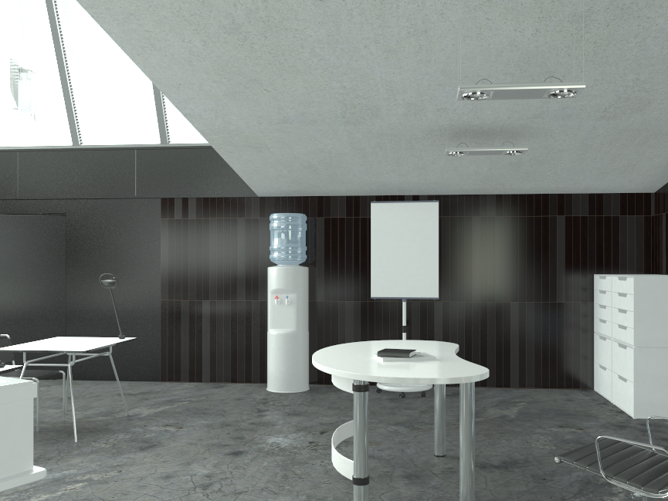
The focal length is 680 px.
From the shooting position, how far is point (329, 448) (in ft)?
15.4

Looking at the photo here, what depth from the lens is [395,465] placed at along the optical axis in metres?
4.29

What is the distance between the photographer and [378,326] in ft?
23.3

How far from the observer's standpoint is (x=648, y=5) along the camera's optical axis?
134 inches

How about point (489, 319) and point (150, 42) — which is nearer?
point (150, 42)

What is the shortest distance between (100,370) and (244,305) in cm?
176

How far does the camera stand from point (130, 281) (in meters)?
7.45

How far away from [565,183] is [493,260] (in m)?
1.05

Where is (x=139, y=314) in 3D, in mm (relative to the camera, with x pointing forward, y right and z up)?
(7437, -2098, -693)

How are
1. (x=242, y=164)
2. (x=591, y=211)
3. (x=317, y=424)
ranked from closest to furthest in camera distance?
1. (x=317, y=424)
2. (x=242, y=164)
3. (x=591, y=211)

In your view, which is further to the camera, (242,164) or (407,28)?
(242,164)

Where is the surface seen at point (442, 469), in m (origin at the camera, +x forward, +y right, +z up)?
(4.18, 0.67, -1.35)

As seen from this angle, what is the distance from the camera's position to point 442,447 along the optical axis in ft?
14.6

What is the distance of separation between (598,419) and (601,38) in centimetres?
317

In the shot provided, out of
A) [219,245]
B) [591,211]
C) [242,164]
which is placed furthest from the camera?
[219,245]

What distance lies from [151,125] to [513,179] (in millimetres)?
3830

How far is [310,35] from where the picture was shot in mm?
3814

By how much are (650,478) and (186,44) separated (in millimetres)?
3240

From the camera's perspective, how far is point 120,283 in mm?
7469

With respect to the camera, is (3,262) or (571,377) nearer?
(571,377)

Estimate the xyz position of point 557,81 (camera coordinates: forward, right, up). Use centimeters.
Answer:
(429, 140, 106)

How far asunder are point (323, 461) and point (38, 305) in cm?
452

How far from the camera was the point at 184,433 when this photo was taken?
513 centimetres
